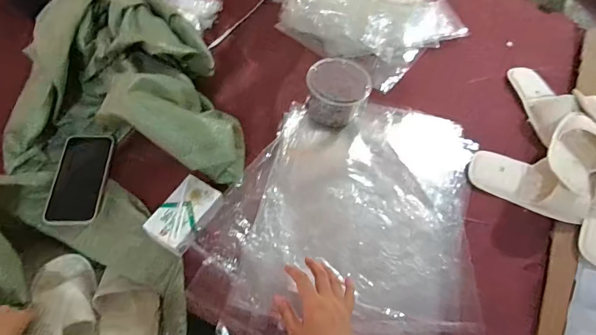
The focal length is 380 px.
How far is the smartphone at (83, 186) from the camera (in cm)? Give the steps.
Opposite edges: (94, 136), (66, 225)
Real span parallel to the image plane ≈ 15.8 cm
Span in pixels = sqrt((94 - 66)^2 + (225 - 136)^2) = 93 px
Depth = focal length * real span / span in pixels = 380 * 15.8 / 93 = 64.6 cm
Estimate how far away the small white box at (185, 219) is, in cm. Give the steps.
Opposite edges: (207, 183), (159, 244)
Real span parallel to the image plane ≈ 12.0 cm
Span in pixels = sqrt((207 - 159)^2 + (244 - 183)^2) = 78 px
Depth = focal length * real span / span in pixels = 380 * 12.0 / 78 = 58.5 cm
